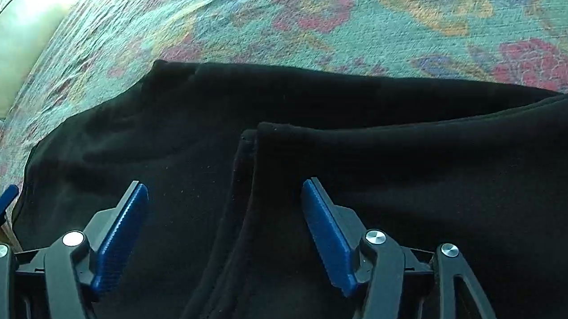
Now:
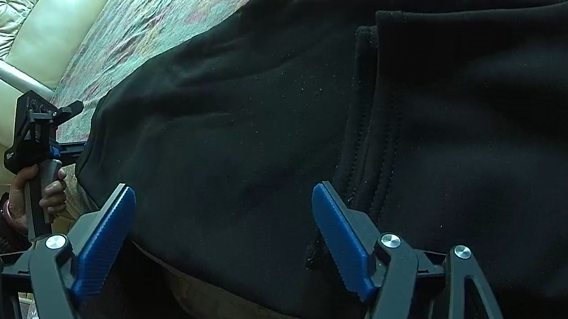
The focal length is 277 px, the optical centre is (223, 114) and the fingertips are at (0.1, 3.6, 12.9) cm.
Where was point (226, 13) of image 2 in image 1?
[139, 74]
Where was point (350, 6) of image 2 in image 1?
[245, 92]
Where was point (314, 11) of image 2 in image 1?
[210, 94]
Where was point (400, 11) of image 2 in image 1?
[286, 124]
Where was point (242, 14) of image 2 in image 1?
[143, 86]
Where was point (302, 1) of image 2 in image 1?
[197, 80]
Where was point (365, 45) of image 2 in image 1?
[243, 158]
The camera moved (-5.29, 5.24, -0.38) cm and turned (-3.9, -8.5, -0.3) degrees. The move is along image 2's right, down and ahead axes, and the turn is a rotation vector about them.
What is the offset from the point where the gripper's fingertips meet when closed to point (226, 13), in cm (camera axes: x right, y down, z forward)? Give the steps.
Same point in image 1: (139, 74)
Lens distortion: too large to triangulate
Depth ~ 31.2 cm
Right of the camera ~ 0.4 cm
Down from the camera ~ -11.9 cm
From the fingertips = (right, down, depth) - fingertips = (0.4, -11.9, 31.2) - (0.1, 3.6, 12.9) = (0.3, -15.5, 18.3) cm
Between the fingers? no
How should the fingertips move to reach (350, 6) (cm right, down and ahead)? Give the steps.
Same point in image 1: (245, 92)
Lens distortion: too large to triangulate
Depth ~ 16.0 cm
Right of the camera ~ 8.5 cm
Down from the camera ~ -7.2 cm
From the fingertips = (right, down, depth) - fingertips = (8.5, -7.2, 16.0) - (0.1, 3.6, 12.9) = (8.4, -10.8, 3.1) cm
Between the fingers? no
